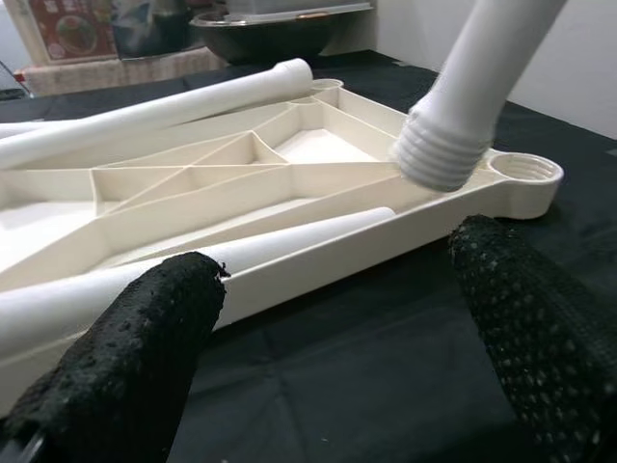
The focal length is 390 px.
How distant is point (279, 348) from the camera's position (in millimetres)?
197

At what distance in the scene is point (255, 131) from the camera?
1.226 feet

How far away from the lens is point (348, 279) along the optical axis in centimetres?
23.3

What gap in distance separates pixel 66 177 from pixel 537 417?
14.33 inches

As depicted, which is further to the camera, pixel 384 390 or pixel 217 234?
pixel 217 234

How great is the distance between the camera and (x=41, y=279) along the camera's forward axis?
0.210m

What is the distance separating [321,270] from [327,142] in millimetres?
224

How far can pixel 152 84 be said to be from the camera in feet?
2.304

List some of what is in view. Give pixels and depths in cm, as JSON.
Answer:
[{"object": "corner socket", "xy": [525, 169], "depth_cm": 29.5}]

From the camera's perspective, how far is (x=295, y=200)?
1.002 ft

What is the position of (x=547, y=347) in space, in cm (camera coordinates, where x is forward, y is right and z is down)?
(6.4, 3.9, 2.0)

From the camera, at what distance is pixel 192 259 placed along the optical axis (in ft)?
0.297

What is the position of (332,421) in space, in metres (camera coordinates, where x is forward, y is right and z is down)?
(0.167, 0.009, 0.082)

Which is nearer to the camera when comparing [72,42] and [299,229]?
[299,229]

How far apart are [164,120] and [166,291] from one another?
0.336m

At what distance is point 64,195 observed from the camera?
33.0 cm

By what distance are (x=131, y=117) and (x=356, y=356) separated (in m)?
0.300

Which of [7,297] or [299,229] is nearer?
[7,297]
